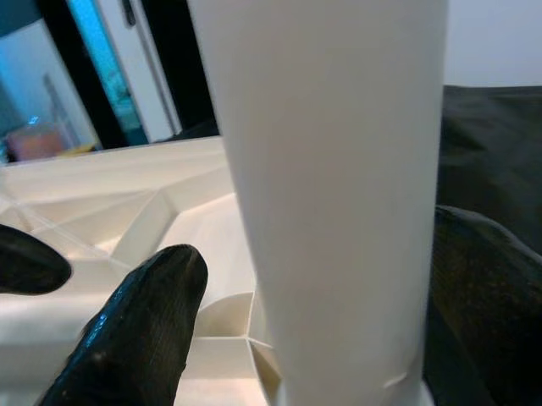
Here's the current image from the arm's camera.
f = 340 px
Question: Range to the spot at pixel (x=468, y=224)? Use a full sentence.
Answer: Looking through the camera, the spot at pixel (x=468, y=224) is about 6.8 centimeters away.

Question: Is the separation between the spot at pixel (x=155, y=42) and the camera under 200 centimeters?
Answer: Yes.

Question: Please verify whether the lens is less than 20 centimeters from the spot at pixel (x=468, y=283).
Answer: Yes.

